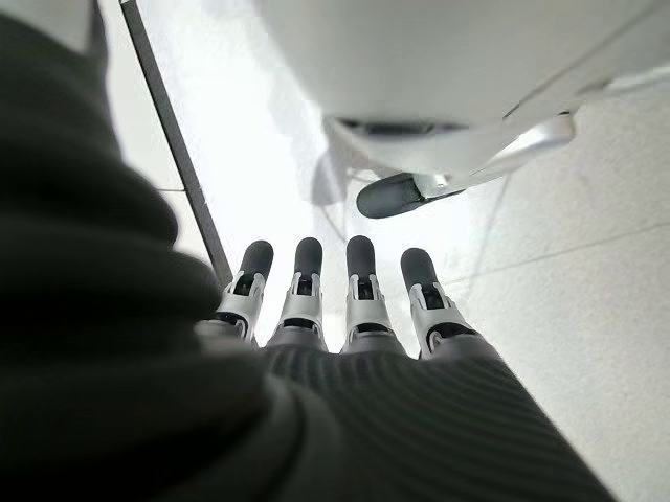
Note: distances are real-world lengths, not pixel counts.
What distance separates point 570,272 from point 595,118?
8.89 inches

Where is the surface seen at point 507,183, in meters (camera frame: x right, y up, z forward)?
(0.308, 0.109, 0.481)

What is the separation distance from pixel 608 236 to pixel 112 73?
73.6 centimetres

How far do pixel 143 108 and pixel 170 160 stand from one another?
7.9cm

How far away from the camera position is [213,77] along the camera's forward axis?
56.9 cm

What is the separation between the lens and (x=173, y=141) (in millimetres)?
496

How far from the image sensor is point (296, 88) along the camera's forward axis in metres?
0.540

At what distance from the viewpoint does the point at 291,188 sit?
0.565m

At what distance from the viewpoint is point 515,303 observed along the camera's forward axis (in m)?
0.502

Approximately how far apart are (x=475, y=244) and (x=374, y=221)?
16.6cm

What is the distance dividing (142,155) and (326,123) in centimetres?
29.3

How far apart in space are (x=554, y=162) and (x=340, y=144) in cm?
32.2

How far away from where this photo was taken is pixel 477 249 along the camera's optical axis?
504mm

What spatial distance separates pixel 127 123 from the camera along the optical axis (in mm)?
412

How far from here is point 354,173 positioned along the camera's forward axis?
1.758ft

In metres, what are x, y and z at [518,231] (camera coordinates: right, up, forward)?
(0.329, 0.035, 0.486)

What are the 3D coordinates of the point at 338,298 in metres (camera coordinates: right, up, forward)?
(0.056, -0.082, 0.572)

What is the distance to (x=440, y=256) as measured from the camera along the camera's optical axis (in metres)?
0.521
